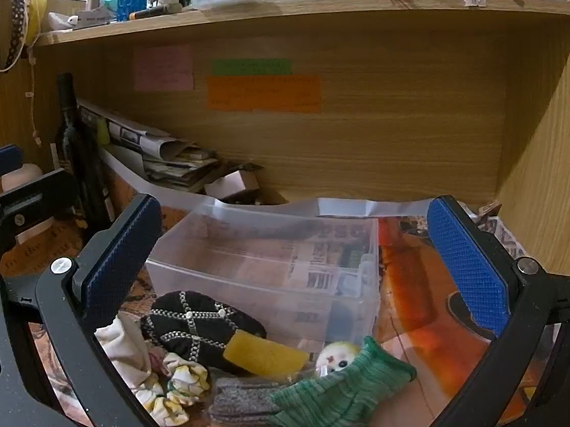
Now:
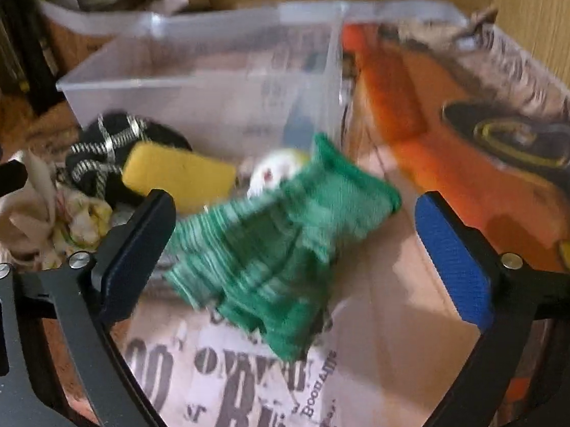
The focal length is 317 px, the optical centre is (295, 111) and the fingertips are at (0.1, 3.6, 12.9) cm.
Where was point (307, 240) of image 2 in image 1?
[361, 398]
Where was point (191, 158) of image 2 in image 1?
[276, 345]
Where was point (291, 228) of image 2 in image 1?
[351, 392]
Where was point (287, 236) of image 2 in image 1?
[348, 397]
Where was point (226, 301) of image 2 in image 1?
out of view
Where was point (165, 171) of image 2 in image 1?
[259, 354]
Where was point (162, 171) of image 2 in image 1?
[257, 354]
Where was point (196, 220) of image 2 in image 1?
[293, 389]
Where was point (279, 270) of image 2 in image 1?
[344, 415]
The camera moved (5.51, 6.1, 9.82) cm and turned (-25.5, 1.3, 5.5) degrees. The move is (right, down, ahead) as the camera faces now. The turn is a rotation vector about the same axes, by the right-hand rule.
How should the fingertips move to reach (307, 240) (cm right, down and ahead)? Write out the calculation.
In image 1: (361, 398)
Lens distortion: too large to triangulate
Depth ≈ 13.6 cm
Right of the camera ≈ 0.5 cm
Down from the camera ≈ 5.9 cm
Offset = (right, down, depth) - fingertips = (0.5, 5.9, 13.6) - (0.1, 3.6, 12.9) = (0.4, 2.3, 0.7) cm
Between the fingers? no
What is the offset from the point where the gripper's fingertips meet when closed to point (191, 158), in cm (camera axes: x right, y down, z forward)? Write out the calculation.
In image 1: (276, 345)
Lens distortion: too large to triangulate
Depth ≈ 18.2 cm
Right of the camera ≈ -6.2 cm
Down from the camera ≈ 2.8 cm
Offset = (right, down, depth) - fingertips = (-6.2, 2.8, 18.2) - (0.1, 3.6, 12.9) = (-6.3, -0.8, 5.3) cm
Between the fingers? no
